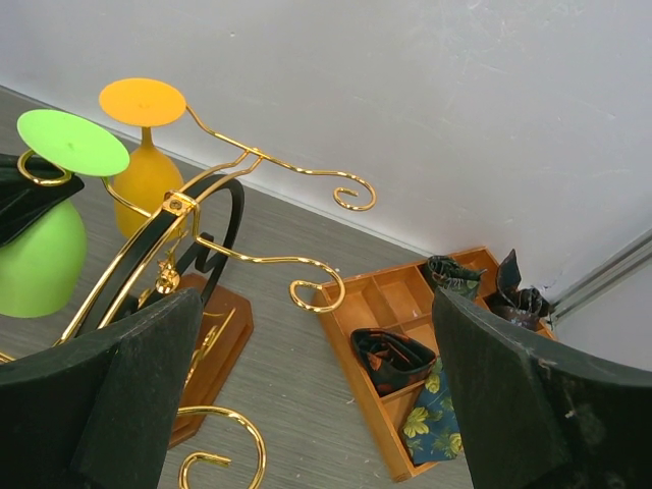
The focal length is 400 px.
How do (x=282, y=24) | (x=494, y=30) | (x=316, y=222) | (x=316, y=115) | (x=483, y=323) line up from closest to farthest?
(x=483, y=323), (x=494, y=30), (x=282, y=24), (x=316, y=115), (x=316, y=222)

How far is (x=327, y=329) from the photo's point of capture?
569 millimetres

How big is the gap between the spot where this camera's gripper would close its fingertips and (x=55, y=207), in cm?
27.2

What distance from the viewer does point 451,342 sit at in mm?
127

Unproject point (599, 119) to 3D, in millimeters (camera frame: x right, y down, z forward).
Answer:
(369, -171, 524)

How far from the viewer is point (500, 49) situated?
493 millimetres

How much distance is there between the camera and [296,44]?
1.791 feet

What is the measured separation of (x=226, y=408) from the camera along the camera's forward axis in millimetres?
473

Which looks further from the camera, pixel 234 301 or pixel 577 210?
pixel 577 210

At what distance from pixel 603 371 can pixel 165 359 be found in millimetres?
107

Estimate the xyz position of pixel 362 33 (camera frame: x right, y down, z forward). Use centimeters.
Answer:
(5.4, -28.1, 51.7)

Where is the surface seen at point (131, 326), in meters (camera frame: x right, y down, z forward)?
(-0.048, 0.020, 0.102)

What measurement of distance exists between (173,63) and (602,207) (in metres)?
0.70

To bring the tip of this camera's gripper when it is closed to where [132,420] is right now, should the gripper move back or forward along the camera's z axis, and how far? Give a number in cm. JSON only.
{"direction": "back", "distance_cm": 5.2}

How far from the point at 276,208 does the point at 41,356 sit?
0.62 metres

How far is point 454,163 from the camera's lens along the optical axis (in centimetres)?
62.0

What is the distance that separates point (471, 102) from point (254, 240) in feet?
1.24

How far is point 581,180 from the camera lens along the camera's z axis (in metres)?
0.59

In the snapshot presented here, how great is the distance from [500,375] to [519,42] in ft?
1.71

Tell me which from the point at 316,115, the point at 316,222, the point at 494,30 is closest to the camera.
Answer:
the point at 494,30

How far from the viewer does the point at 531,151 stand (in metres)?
0.58

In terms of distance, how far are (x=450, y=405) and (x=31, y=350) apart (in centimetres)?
49.8

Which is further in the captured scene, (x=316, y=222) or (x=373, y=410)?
(x=316, y=222)

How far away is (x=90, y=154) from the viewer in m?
0.30

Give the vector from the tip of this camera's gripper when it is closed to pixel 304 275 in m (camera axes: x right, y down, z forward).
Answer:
(-0.023, 0.024, 0.477)

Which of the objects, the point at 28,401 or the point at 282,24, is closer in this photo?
the point at 28,401

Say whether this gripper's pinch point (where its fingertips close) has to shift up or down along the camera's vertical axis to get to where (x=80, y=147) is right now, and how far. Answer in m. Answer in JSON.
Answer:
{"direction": "up", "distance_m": 0.095}
